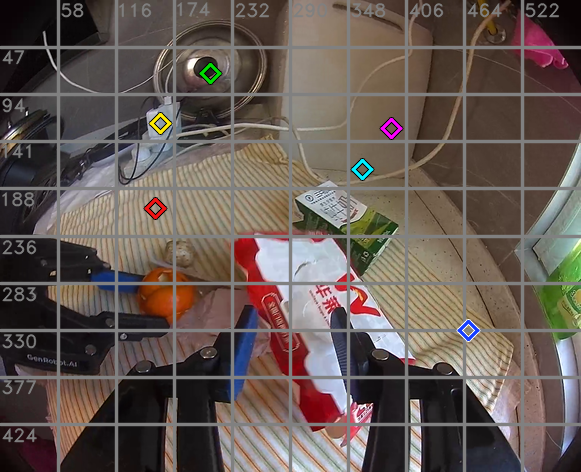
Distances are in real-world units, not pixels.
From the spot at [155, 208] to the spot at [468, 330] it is 42 cm.
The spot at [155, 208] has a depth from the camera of 26 cm.
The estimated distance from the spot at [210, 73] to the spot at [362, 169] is 44 cm.
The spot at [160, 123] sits 30 cm from the camera.
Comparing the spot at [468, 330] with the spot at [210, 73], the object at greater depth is the spot at [210, 73].
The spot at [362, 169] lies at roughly 40 cm from the camera.
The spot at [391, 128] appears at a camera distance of 34 cm.
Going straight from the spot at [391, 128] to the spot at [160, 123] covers 42 cm.
